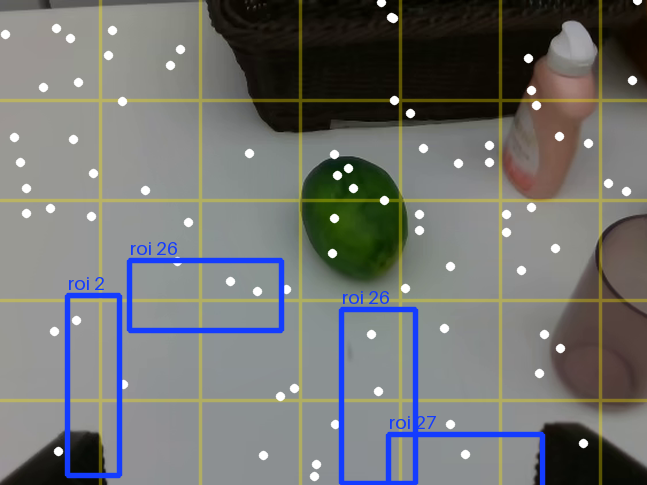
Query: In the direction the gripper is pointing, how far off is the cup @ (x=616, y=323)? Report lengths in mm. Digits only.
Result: 199
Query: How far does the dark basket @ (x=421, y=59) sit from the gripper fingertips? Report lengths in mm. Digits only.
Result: 406
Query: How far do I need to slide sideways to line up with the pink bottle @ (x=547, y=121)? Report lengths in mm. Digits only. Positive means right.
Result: 154
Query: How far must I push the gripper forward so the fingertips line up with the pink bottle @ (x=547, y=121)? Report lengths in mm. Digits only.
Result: 343
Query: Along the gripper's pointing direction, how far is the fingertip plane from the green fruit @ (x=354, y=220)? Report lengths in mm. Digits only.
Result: 298
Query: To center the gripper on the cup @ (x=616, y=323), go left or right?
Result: right
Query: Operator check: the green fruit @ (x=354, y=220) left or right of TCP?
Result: right
